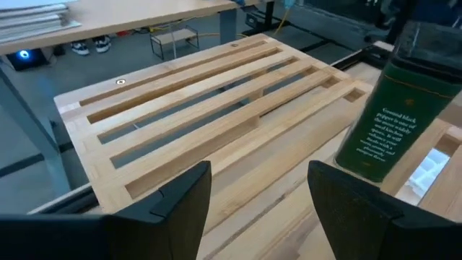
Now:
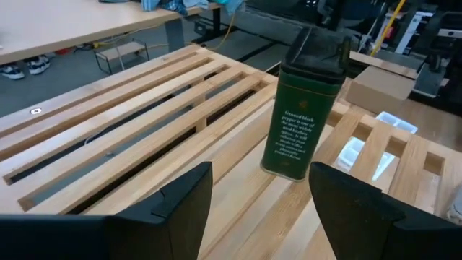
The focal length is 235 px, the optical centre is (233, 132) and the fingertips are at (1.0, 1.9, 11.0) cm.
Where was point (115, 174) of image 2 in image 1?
[191, 149]
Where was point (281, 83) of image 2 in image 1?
[388, 77]
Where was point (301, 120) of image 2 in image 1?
[400, 119]
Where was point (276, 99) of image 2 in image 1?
[374, 94]
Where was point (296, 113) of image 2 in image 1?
[396, 111]
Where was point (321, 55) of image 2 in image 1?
[440, 51]
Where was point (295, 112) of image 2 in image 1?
[395, 111]
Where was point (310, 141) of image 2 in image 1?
[404, 143]
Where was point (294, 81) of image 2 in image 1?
[405, 76]
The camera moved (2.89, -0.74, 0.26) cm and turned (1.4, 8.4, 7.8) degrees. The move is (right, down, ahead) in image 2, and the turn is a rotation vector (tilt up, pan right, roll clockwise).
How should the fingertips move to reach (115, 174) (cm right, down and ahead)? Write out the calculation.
In image 1: (191, 149)
Lens distortion: small
Without the rotation = (191, 149) rotated by (-1.4, -8.4, -7.8) degrees = (157, 164)
Parallax in x = 157 - 115 = 42 px
Pixels from centre = 157 - 233 = -76 px
Depth = (focal length * move right - pixels from centre * move ahead) / parallax = (235 * 2.89 - (-76) * 0.26) / 42 = (679.15 - (-19.76)) / 42 = 698.91 / 42 = 16.6 cm
Right of the camera = (x - centre x) * depth / focal length = (115 - 233) * 16.6 / 235 = -8.3 cm
Down from the camera = (y - centre y) * depth / focal length = (174 - 132) * 16.6 / 235 = 3.0 cm
Offset = (right, down, depth) - fingertips = (-8.3, 3.0, 16.6) - (1.0, 1.9, 11.0) = (-9.3, 1.1, 5.6) cm
If I closed now, would that point be between the fingertips? no
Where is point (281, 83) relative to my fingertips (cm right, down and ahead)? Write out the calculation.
In image 1: (388, 77)
Lens distortion: small
Without the rotation = (388, 77) rotated by (-1.4, -8.4, -7.8) degrees = (334, 70)
Parallax in x = 334 - 281 = 53 px
Pixels from centre = 334 - 233 = 101 px
Depth = (focal length * move right - pixels from centre * move ahead) / parallax = (235 * 2.89 - 101 * 0.26) / 53 = (679.15 - 26.26) / 53 = 652.89 / 53 = 12.3 cm
Right of the camera = (x - centre x) * depth / focal length = (281 - 233) * 12.3 / 235 = 2.5 cm
Down from the camera = (y - centre y) * depth / focal length = (83 - 132) * 12.3 / 235 = -2.6 cm
Offset = (right, down, depth) - fingertips = (2.5, -2.6, 12.3) - (1.0, 1.9, 11.0) = (1.5, -4.5, 1.3) cm
If I closed now, would that point be between the fingertips? no
